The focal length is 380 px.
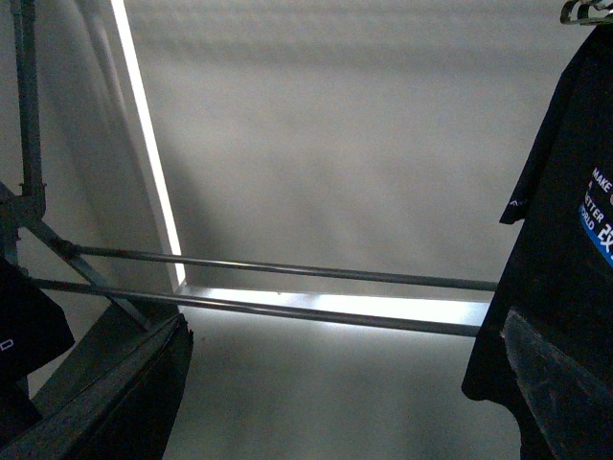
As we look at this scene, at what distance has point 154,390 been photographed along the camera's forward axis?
0.081m

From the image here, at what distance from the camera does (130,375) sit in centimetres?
7.6

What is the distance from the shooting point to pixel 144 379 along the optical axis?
0.078 metres

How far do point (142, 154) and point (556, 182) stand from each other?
51.50 inches

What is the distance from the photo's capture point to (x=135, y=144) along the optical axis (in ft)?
4.485

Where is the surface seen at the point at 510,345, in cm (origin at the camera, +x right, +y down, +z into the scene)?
(5.2, 2.8, 9.7)

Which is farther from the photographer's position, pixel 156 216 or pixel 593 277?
pixel 156 216

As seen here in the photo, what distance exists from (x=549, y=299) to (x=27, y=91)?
4.288 ft

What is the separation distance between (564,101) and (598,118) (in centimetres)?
5.9

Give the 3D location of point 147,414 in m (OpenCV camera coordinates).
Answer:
(-0.033, 0.037, 0.078)

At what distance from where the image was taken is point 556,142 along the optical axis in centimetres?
57.2

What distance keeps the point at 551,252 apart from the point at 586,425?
643 mm

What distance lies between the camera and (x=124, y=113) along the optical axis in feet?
4.283

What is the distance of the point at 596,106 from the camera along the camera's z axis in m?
0.528

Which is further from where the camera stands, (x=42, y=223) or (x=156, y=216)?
(x=156, y=216)

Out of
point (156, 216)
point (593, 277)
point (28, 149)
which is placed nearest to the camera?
point (593, 277)

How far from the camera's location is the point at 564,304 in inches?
23.63
